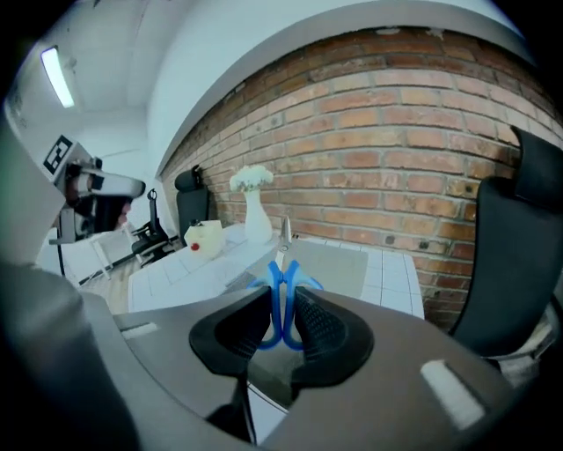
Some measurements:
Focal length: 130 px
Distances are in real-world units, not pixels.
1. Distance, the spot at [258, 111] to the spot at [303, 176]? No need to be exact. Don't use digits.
thirteen inches
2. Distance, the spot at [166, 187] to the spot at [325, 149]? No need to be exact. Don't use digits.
one hundred six inches
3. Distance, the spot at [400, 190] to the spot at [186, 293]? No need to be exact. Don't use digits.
twenty-five inches
